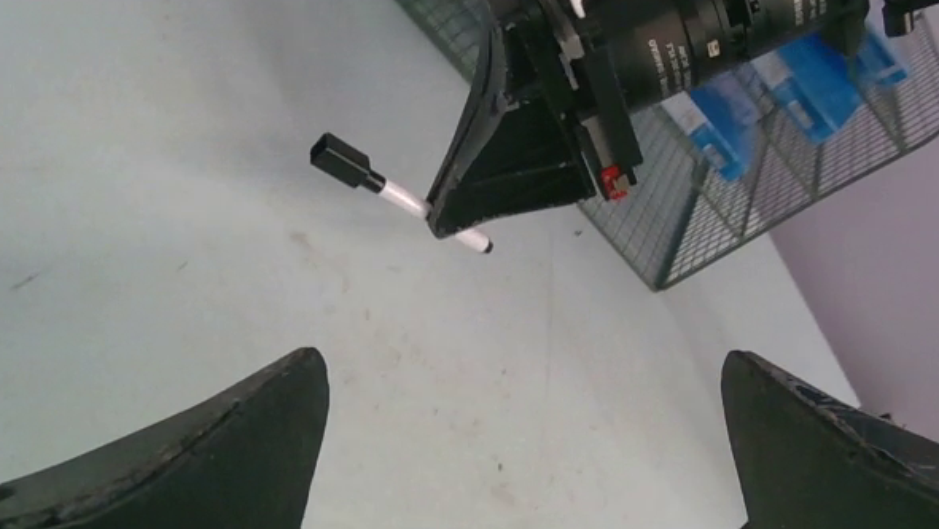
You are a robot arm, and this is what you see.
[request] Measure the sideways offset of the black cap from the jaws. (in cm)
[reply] 8.0 cm to the left
